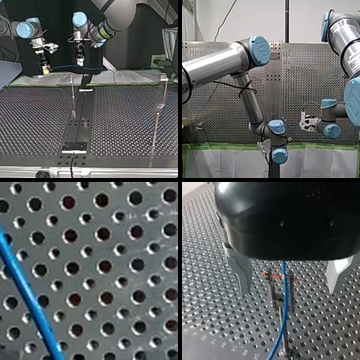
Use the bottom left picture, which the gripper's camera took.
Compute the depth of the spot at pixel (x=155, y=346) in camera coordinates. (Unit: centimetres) 34.3 cm
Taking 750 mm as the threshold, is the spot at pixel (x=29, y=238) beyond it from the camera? no
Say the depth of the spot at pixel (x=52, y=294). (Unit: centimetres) 33.7 cm
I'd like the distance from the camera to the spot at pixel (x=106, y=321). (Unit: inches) 13.4 in
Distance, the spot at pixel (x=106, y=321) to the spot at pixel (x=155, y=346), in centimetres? 3.5 cm
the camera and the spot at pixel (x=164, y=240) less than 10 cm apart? no
